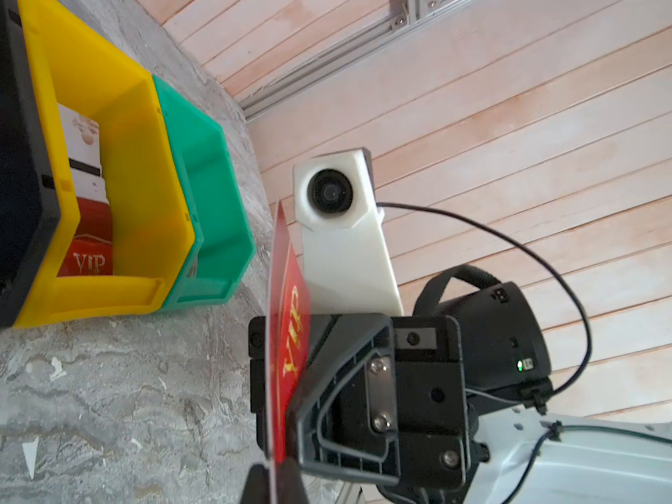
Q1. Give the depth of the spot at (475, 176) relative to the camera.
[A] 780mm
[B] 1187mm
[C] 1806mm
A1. A

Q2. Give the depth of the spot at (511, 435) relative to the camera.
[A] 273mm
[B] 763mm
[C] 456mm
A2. A

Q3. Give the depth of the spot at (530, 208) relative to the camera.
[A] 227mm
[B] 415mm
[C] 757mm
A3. C

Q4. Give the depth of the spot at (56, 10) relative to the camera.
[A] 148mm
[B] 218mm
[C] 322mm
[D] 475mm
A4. B

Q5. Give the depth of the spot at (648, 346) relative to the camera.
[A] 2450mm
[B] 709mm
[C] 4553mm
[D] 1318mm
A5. B

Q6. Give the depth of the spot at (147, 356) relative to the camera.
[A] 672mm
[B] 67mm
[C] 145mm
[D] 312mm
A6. D

